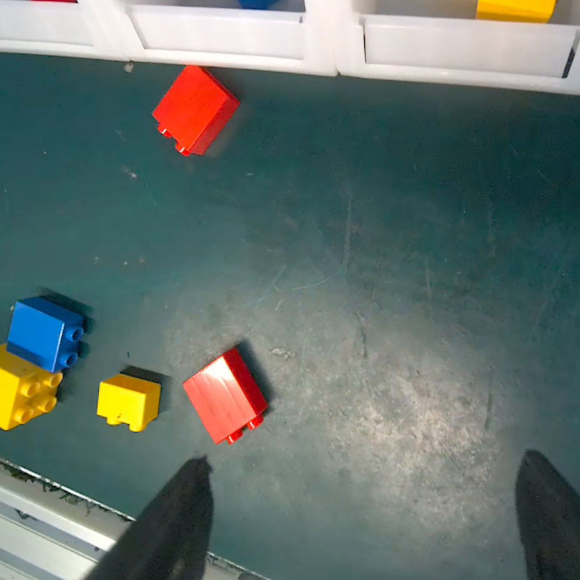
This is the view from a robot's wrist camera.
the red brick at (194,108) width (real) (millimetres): 36
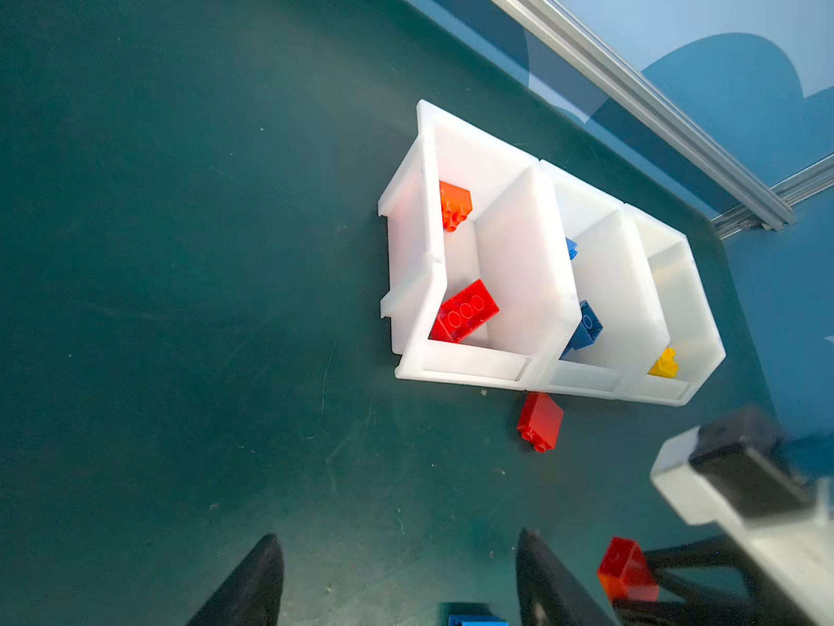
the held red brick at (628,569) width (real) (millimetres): 31
